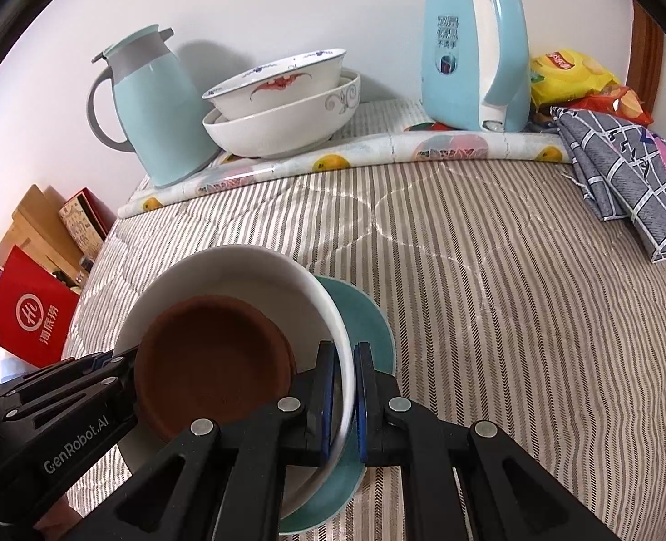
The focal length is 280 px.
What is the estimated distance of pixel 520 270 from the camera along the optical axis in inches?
6.92

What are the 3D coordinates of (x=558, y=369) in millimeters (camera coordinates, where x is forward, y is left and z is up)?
(129, -146, -64)

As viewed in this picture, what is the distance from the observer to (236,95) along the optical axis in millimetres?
225

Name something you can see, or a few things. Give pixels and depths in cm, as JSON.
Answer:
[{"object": "white bowl", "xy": [248, 269], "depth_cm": 12.9}, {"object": "teal plate", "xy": [366, 319], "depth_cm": 13.7}, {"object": "striped bed", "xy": [497, 287], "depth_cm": 17.3}]

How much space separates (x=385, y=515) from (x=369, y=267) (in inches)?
6.61

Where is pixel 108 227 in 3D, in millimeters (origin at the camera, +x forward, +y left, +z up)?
(584, 626, 125)

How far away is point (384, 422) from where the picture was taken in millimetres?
71

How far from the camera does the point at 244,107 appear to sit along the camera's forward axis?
0.239 m

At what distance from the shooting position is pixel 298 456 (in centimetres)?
6.3

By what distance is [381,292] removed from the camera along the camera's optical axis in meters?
0.191

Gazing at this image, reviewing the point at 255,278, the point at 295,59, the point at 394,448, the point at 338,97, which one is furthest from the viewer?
the point at 295,59

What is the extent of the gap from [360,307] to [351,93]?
0.231 meters

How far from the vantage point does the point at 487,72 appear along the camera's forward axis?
19.5 centimetres

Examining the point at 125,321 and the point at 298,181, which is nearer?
the point at 125,321

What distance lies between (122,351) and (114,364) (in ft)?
0.062

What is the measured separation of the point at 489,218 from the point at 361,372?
0.187 m

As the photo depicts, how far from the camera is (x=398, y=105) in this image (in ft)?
1.163

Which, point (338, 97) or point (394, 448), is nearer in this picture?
point (394, 448)
